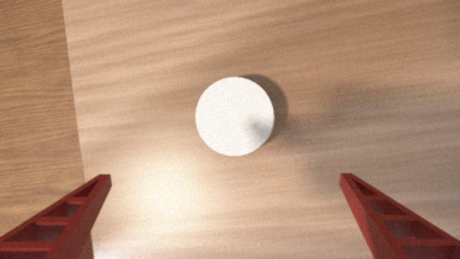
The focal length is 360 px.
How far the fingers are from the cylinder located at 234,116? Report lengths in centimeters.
It's 10.0 centimeters.
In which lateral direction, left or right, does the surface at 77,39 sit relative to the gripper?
From what I can see, left.
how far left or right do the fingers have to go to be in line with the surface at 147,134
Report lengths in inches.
2.2 inches left or so.
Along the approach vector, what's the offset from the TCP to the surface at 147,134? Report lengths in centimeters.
Estimated 12.5 centimeters.
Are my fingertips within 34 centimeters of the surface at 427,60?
yes
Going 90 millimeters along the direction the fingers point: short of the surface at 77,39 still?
yes
